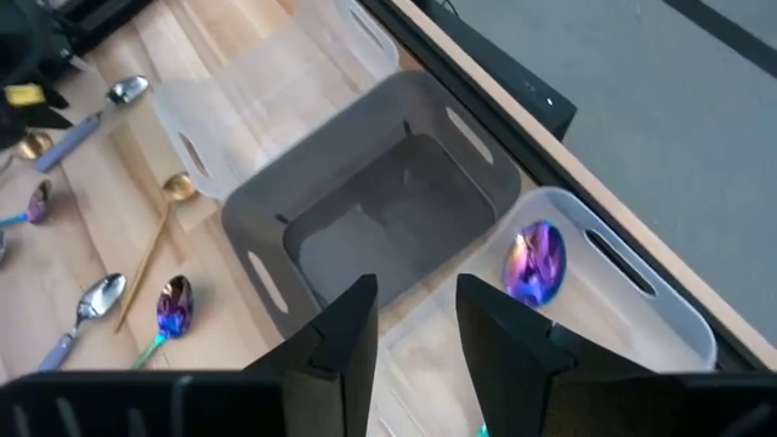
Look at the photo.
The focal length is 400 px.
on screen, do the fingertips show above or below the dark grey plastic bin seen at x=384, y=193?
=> Below
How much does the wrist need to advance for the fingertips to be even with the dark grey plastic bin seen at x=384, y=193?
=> About 26 cm
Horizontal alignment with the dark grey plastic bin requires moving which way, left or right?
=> Left
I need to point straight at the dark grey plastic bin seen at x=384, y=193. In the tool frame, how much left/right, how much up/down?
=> Left 1 cm, down 5 cm
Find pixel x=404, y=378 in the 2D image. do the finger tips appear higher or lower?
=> Higher
